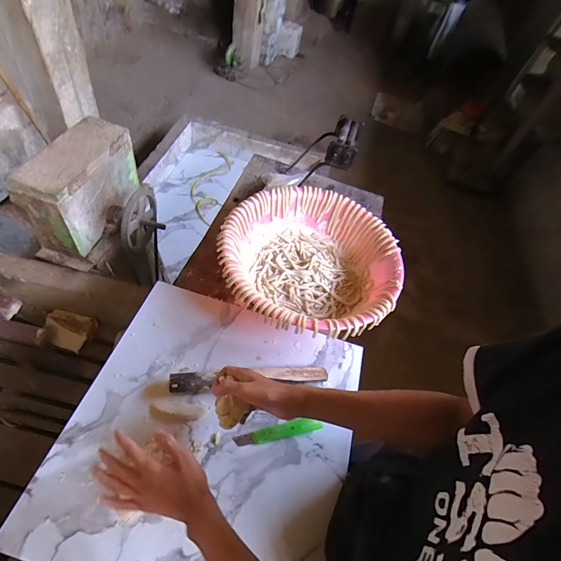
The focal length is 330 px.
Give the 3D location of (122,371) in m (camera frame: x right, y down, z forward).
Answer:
(-0.304, 0.176, 0.624)

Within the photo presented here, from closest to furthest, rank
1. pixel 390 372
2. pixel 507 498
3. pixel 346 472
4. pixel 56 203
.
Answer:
pixel 507 498 → pixel 346 472 → pixel 56 203 → pixel 390 372

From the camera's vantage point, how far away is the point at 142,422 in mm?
580

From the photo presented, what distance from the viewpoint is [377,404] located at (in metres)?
0.440

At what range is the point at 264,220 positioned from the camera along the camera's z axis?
85.2 centimetres

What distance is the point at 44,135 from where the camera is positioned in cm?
161.7

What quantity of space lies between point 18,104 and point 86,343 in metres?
1.257

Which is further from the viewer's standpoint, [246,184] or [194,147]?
[194,147]

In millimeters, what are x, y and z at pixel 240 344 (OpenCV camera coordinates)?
(-86, 137, 699)

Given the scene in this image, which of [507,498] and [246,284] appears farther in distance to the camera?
[246,284]

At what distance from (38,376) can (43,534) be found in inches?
23.43

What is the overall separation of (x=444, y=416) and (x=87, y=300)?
964mm

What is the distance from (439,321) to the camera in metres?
1.950

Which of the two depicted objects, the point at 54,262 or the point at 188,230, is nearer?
the point at 54,262

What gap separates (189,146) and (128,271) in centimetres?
165.9

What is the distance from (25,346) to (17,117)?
1.180 meters

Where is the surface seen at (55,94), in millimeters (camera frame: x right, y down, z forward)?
(-1041, -861, 1509)

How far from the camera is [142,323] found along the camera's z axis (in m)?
0.686

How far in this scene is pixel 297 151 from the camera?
236.5 cm

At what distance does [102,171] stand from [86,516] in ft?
2.708

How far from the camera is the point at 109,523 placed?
49.7cm

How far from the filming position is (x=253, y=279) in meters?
0.808

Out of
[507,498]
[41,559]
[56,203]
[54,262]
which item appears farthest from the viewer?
[54,262]
